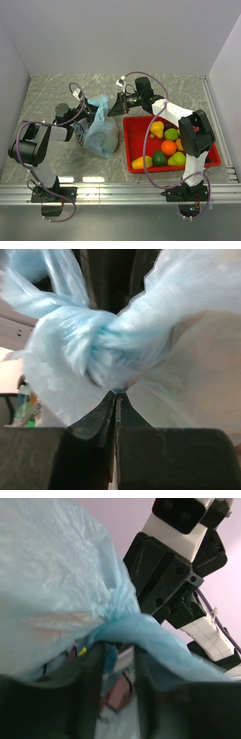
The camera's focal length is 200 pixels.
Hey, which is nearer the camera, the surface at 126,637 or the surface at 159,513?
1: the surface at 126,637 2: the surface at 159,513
1: the surface at 126,637
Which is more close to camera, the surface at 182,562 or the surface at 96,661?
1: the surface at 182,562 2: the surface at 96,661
2: the surface at 96,661
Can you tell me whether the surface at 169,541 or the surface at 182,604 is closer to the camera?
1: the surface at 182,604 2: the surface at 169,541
2: the surface at 169,541
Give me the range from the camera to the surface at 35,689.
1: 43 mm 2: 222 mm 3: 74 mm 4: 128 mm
1: 43 mm
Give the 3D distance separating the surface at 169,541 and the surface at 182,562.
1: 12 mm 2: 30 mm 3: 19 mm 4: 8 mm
2: 30 mm
